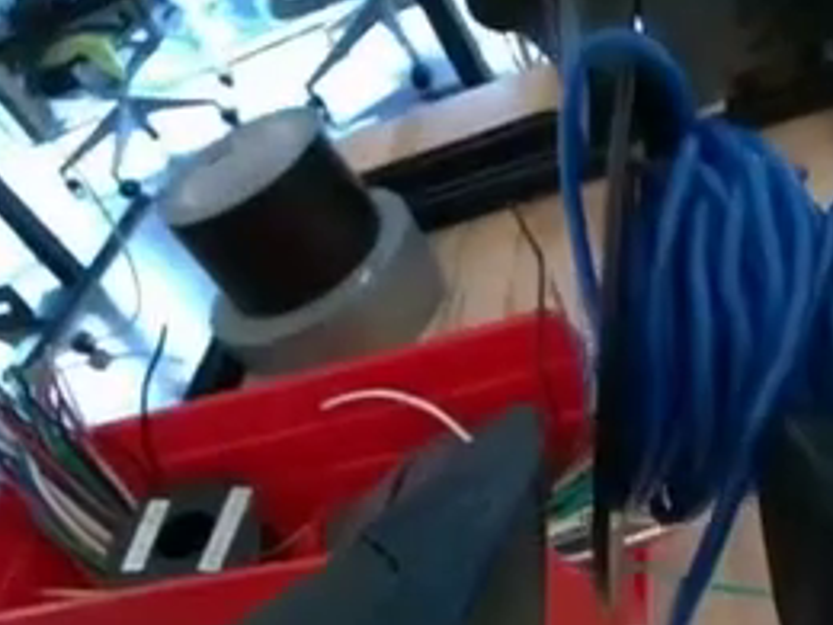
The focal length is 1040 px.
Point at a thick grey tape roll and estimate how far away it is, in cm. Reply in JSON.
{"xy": [373, 315], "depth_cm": 58.8}
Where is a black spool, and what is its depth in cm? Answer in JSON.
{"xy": [264, 203], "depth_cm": 55.5}
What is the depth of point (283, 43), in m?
3.343
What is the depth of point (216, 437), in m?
0.464
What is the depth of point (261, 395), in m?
0.448
